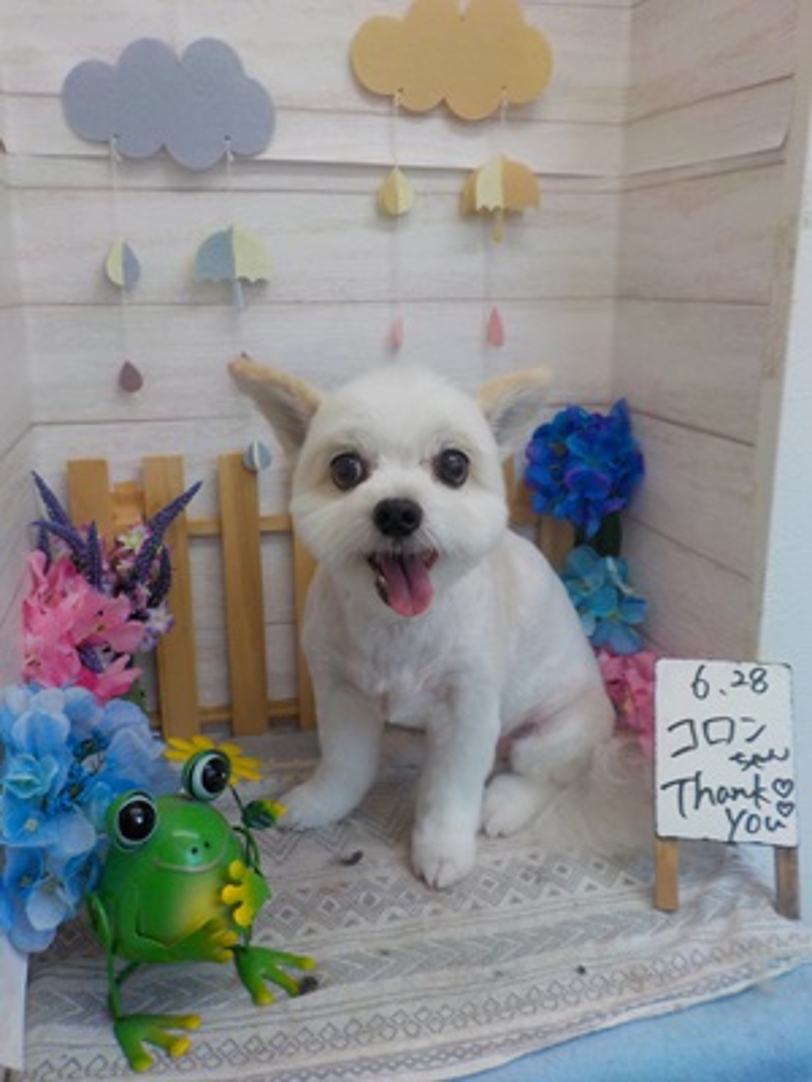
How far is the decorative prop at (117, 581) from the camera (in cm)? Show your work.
Edges: (38, 474), (38, 685)
True size ~ 16.4 cm
Size in the image = 685 - 474 = 211 px
Focal length ~ 940 px
Distance from the camera = focal length * true size / size in the image = 940 * 16.4 / 211 = 73.1 cm
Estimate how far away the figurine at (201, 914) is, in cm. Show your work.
Edges: (218, 748), (135, 1070)
True size ~ 20.8 cm
Size in the image = sqrt((218 - 135)**2 + (1070 - 748)**2) = 333 px
Distance from the camera = focal length * true size / size in the image = 940 * 20.8 / 333 = 58.7 cm
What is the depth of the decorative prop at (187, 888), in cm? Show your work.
Edges: (217, 748), (136, 1071)
True size ~ 20.8 cm
Size in the image = sqrt((217 - 136)**2 + (1071 - 748)**2) = 333 px
Distance from the camera = focal length * true size / size in the image = 940 * 20.8 / 333 = 58.7 cm
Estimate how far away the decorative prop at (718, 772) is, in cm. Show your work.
Edges: (671, 658), (675, 911)
True size ~ 18.5 cm
Size in the image = sqrt((675 - 671)**2 + (911 - 658)**2) = 253 px
Distance from the camera = focal length * true size / size in the image = 940 * 18.5 / 253 = 68.7 cm
